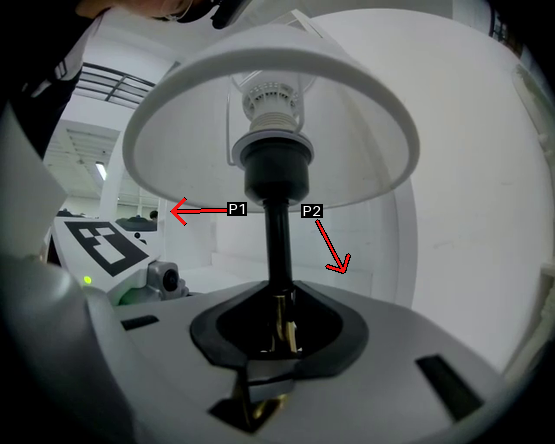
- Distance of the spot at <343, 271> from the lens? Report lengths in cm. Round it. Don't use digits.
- thirty-one centimetres
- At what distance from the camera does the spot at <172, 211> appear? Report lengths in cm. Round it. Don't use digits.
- forty-seven centimetres
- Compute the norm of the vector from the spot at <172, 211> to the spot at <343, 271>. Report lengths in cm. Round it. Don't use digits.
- sixty-eight centimetres
